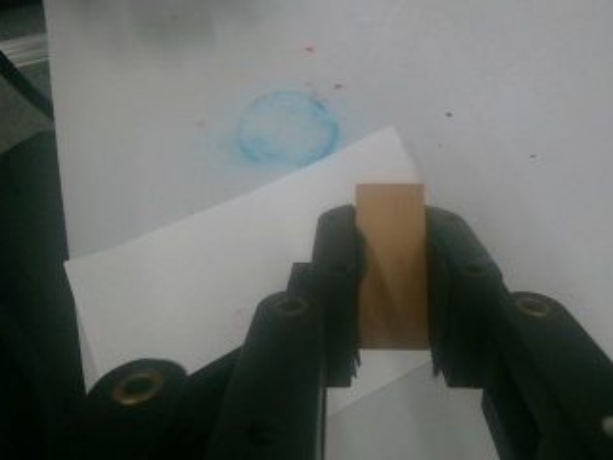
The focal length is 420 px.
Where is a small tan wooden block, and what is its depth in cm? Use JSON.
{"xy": [389, 204], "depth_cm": 10.2}
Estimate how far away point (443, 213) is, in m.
0.10
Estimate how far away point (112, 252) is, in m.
0.17
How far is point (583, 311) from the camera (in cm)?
17.2
